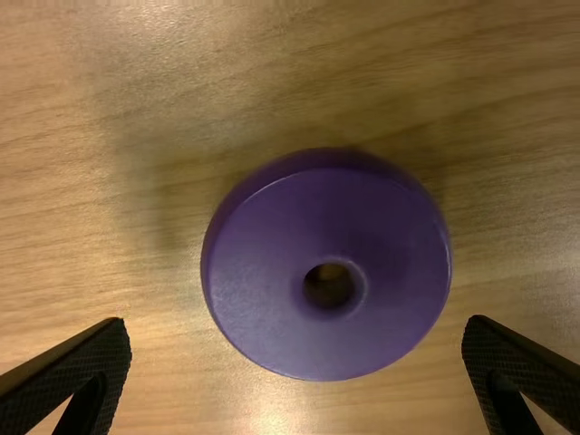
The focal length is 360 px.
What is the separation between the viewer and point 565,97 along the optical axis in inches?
4.07

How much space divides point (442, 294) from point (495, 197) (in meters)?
0.038

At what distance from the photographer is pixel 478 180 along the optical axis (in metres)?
0.112

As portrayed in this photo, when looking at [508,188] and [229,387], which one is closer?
[508,188]

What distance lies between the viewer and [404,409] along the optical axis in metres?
0.148

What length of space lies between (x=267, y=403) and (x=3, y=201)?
0.394 feet

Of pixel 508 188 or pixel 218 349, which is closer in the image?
pixel 508 188

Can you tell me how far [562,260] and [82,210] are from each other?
0.537ft

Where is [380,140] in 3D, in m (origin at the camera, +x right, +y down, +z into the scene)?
(0.026, -0.023, 0.107)

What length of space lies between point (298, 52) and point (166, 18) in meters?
0.036

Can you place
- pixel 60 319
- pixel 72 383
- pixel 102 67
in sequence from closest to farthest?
pixel 72 383, pixel 102 67, pixel 60 319

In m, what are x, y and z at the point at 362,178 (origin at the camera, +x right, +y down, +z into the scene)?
(0.018, -0.010, 0.092)

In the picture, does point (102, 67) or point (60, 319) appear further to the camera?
point (60, 319)

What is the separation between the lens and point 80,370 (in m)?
0.066

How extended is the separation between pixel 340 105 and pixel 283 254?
4.6 centimetres

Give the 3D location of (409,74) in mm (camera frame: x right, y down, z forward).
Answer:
(33, -40, 100)

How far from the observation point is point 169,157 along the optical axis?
0.107 metres

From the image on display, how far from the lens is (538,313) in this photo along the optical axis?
13.2cm

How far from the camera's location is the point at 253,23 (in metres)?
0.094

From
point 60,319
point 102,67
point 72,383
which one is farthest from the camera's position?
point 60,319

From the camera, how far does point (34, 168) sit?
107mm

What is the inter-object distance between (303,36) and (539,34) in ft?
0.215

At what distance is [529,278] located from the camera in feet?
0.415
